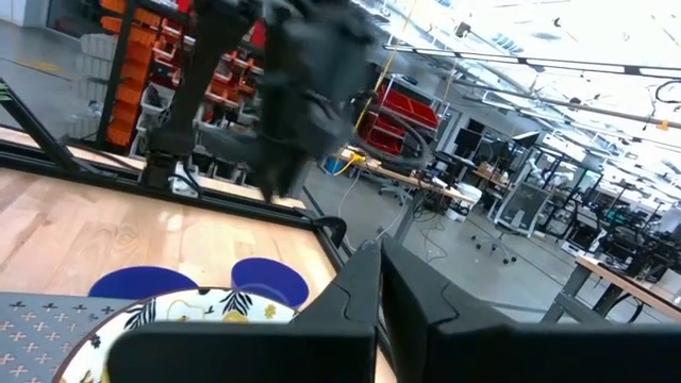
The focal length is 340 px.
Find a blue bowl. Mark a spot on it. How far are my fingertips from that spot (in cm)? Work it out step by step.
Where the fingertips would meet: at (375, 253), depth ~ 10.9 cm
Blue bowl: at (263, 277), depth ~ 54.9 cm
Ahead = object depth - fingertip depth = 54.9 - 10.9 = 44.0 cm
Right of the fingertips ~ -13.7 cm
Down from the fingertips ~ 11.4 cm
Straight-line distance = sqrt(ahead**2 + right**2 + down**2) = sqrt(44.0**2 + (-13.7)**2 + 11.4**2) = 47.5 cm
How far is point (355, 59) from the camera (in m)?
0.304
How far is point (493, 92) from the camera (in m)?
5.355
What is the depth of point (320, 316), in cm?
5.9
